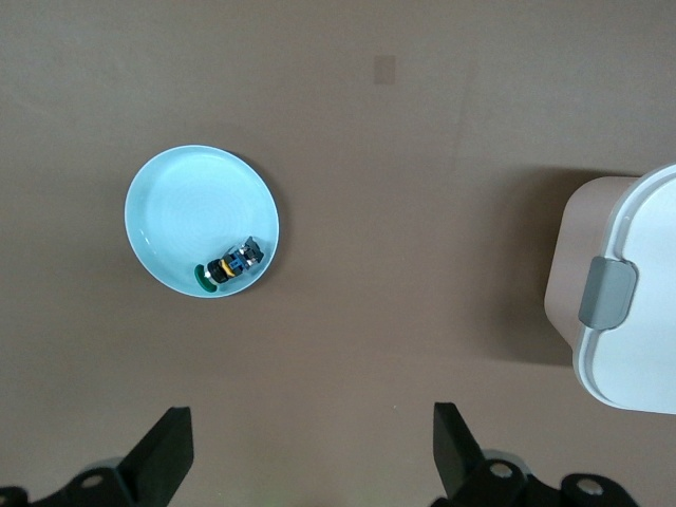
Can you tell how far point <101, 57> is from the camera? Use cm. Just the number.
45.4

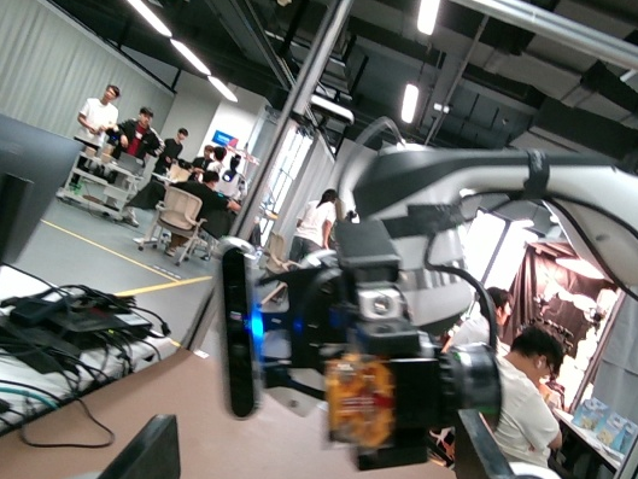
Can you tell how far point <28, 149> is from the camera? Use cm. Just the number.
90.7

